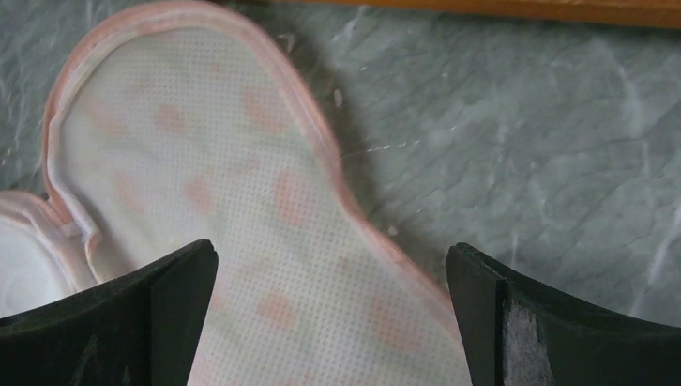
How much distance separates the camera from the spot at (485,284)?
4.2 in

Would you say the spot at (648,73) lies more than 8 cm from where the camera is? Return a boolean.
true

